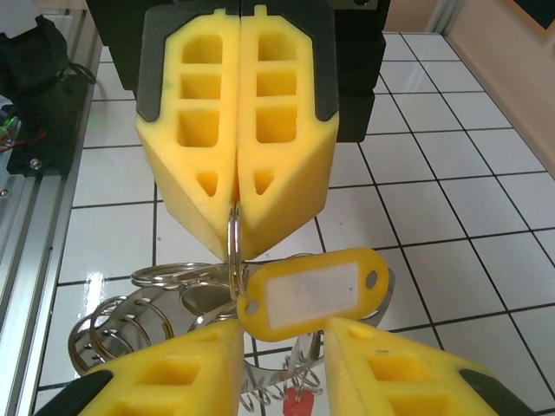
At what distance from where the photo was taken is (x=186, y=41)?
9.1cm

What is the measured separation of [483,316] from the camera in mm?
392

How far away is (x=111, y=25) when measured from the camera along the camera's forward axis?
114 millimetres

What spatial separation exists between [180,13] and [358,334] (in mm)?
96

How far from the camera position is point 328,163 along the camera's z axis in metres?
0.089

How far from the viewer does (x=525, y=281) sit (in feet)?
1.393

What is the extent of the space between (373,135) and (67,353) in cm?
49.1

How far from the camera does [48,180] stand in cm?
43.2

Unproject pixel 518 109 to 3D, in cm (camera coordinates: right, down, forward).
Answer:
(45.4, -19.2, 63.9)

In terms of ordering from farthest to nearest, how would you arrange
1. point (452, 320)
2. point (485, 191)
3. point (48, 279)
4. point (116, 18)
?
point (485, 191)
point (452, 320)
point (48, 279)
point (116, 18)

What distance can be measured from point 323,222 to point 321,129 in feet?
1.195

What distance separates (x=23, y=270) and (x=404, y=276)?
0.429 metres

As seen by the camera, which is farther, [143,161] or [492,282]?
[143,161]

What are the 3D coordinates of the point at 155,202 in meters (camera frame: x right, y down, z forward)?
(-0.153, -0.012, 0.431)

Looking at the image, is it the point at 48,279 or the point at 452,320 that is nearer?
the point at 48,279

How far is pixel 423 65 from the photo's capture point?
26.68 inches

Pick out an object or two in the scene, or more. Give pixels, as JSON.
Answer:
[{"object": "small red tag", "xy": [298, 406]}]

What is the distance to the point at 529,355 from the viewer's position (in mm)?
373
